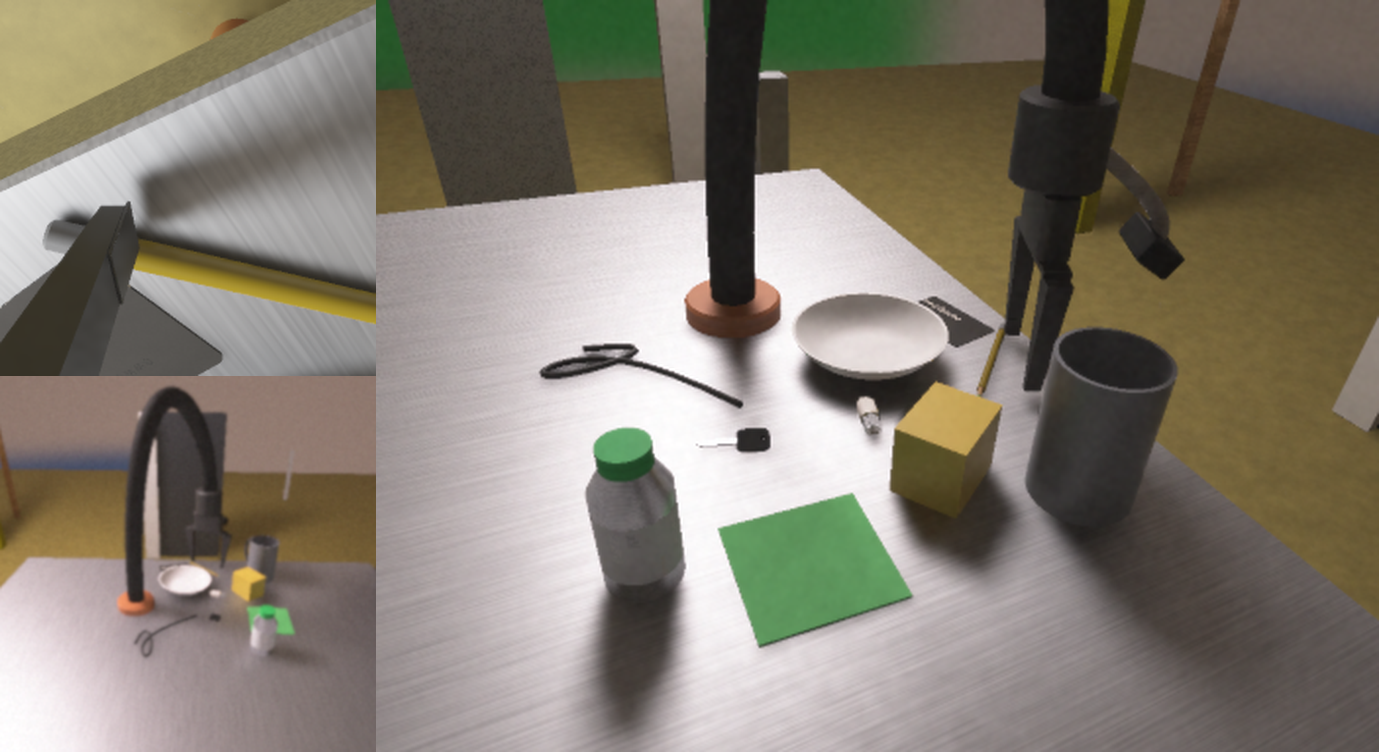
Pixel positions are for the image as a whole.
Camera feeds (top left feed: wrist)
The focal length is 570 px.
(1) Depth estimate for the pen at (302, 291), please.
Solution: 0.139 m
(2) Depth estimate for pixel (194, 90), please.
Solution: 0.118 m
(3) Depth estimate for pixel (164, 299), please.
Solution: 0.155 m
